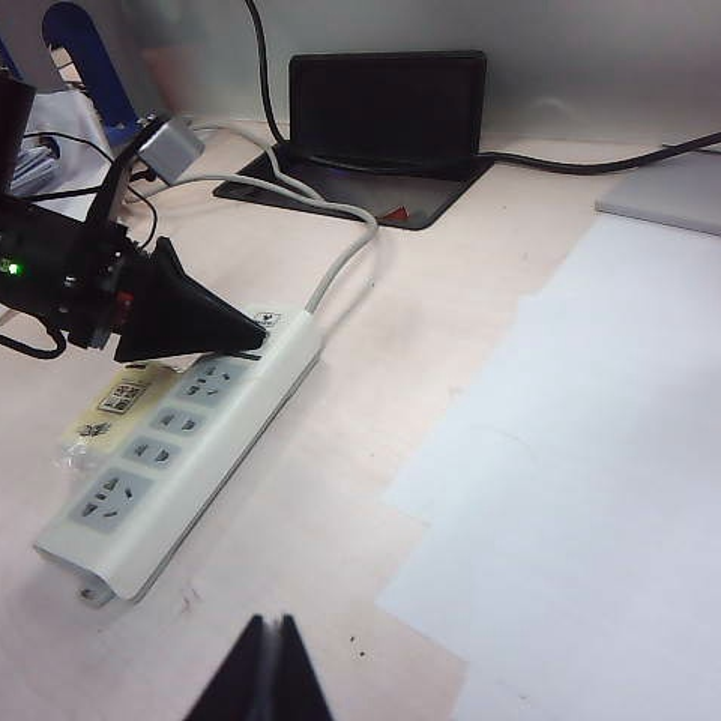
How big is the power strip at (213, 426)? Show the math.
Real span: about 19.6 cm
Opposite edges: (81, 576), (311, 316)
Span in pixels = sqrt((311 - 81)^2 + (576 - 316)^2) = 347 px
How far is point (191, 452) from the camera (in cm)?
36.1
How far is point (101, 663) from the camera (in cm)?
31.9
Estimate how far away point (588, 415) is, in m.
0.348
